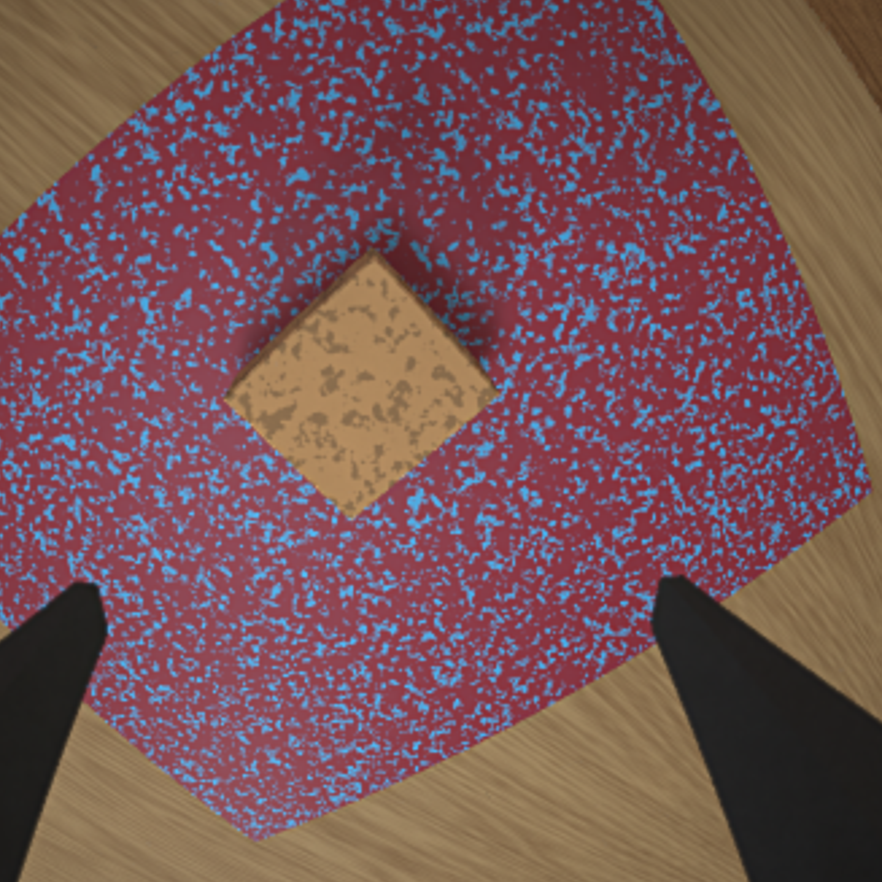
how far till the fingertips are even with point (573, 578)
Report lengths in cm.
14.2
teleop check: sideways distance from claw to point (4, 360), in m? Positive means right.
-0.136
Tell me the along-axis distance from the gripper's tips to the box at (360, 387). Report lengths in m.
0.111
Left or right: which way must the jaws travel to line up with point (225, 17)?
left
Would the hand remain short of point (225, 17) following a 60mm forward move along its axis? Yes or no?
Yes
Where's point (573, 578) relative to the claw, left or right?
right
